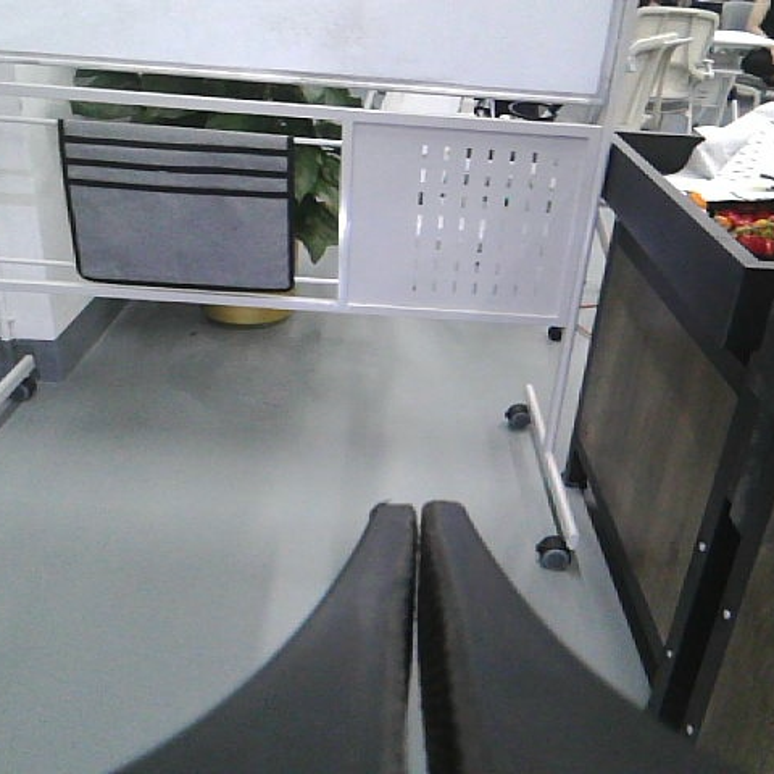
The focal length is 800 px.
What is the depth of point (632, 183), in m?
1.279
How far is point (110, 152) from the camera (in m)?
1.411
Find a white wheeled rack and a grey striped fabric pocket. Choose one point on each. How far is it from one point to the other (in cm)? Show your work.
White wheeled rack: at (474, 218), depth ≈ 147.8 cm
Grey striped fabric pocket: at (179, 208), depth ≈ 145.8 cm
Gap across the image ≈ 53.9 cm
Depth gap = 147.8 − 145.8 = 2.0 cm
Total distance = √(gap across the image² + depth gap²) = √(53.9² + 2.0²) = 53.9 cm
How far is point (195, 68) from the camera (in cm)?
135.2
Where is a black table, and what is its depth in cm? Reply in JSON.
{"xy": [660, 405], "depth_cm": 122.5}
